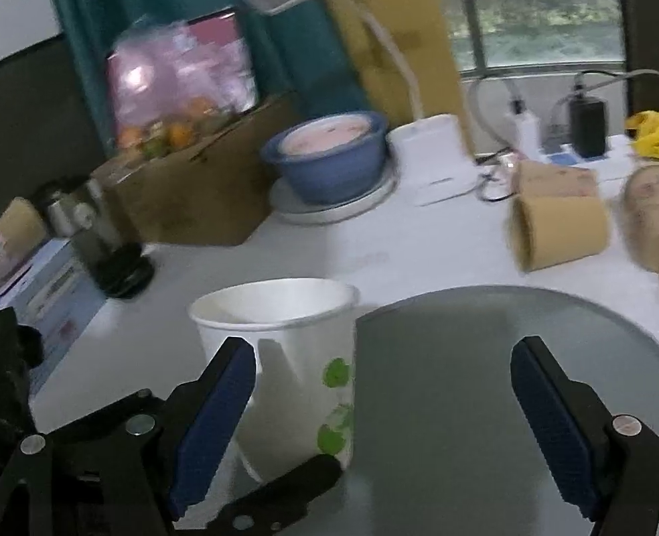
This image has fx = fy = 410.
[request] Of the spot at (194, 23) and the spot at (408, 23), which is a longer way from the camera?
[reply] The spot at (194, 23).
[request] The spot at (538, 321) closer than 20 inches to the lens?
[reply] Yes.
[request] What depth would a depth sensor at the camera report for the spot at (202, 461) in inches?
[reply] Approx. 3.3 inches.
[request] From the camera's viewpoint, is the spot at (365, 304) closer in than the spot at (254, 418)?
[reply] No.
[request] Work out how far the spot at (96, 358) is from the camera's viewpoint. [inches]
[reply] Approx. 16.6 inches.
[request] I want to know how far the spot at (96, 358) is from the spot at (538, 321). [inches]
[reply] Approx. 18.1 inches.
